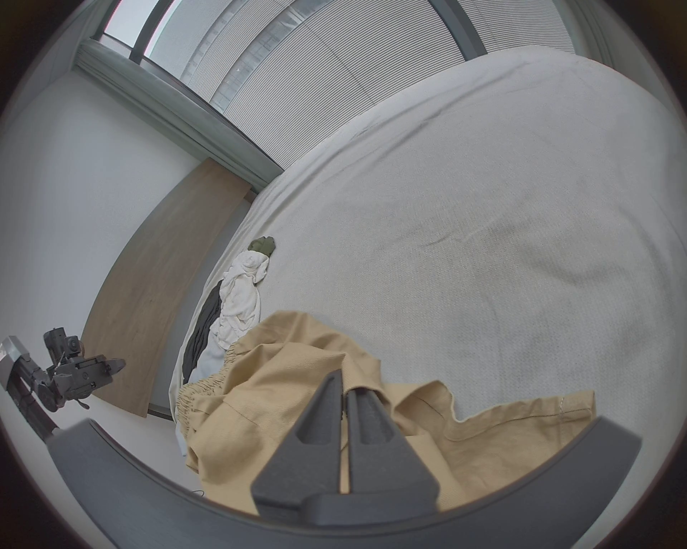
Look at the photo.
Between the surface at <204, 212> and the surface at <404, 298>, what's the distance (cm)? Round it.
122 cm or so.
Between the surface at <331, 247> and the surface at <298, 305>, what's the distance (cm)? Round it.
10 cm or so.
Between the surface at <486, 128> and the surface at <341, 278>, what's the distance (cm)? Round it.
31 cm or so.
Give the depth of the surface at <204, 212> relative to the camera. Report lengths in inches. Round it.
Roughly 36 in.
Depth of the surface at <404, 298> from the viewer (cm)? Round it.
I'd estimate 16 cm.
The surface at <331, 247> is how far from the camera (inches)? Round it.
About 11 in.
